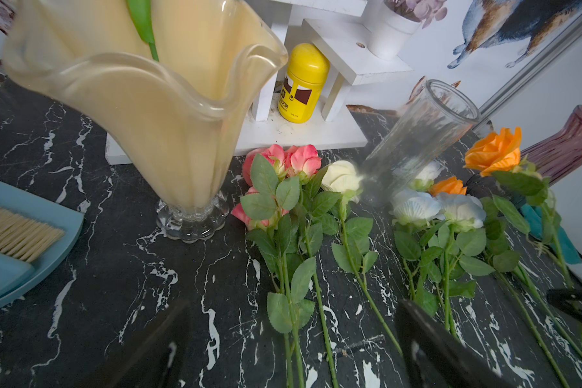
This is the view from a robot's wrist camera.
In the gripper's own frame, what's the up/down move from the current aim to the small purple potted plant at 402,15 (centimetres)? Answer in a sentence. Jog 15.6 cm up.
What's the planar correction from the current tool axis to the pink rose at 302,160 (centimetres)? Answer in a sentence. It's 1.2 cm to the right and 3.2 cm down.
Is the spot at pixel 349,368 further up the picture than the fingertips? No.
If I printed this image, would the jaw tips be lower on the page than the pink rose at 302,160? Yes.
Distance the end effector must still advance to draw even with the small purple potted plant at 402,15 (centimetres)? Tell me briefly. Around 31.9 cm forward.
